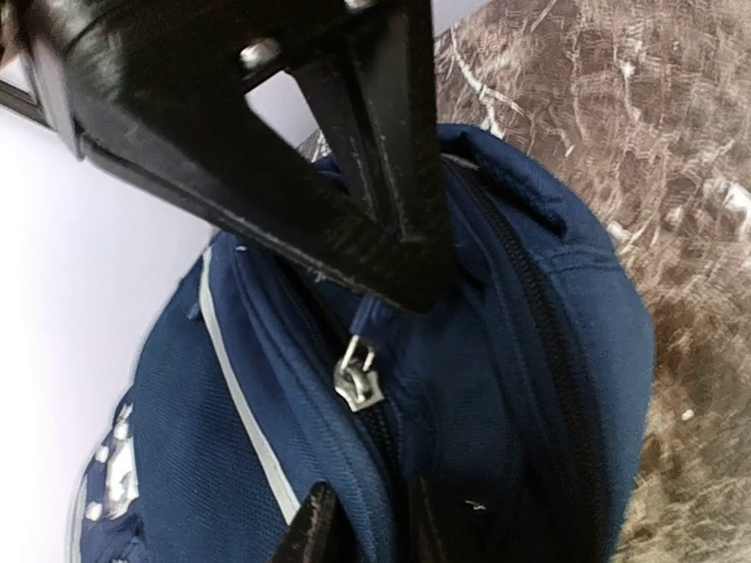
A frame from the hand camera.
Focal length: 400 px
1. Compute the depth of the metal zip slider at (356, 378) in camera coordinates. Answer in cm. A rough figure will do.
9
